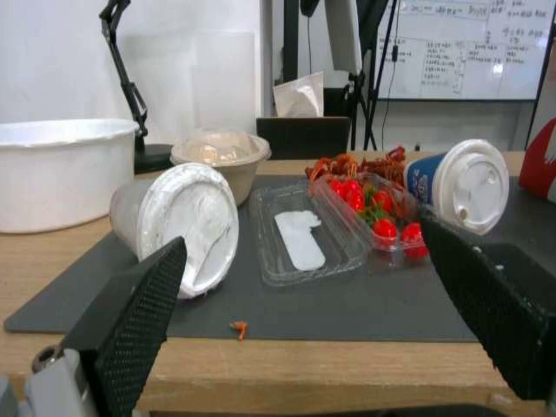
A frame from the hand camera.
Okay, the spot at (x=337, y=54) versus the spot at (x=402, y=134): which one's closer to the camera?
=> The closer one is the spot at (x=337, y=54).
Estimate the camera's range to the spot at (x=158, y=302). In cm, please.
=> Depth: 9.3 cm.
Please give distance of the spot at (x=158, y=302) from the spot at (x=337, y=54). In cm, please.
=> 153.0 cm or so.
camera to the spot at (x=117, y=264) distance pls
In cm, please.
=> The camera is 29.5 cm from the spot at (x=117, y=264).
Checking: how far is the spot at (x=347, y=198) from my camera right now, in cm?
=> Somewhere near 38.6 cm.
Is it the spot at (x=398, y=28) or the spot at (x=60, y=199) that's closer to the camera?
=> Pretty sure it's the spot at (x=60, y=199).
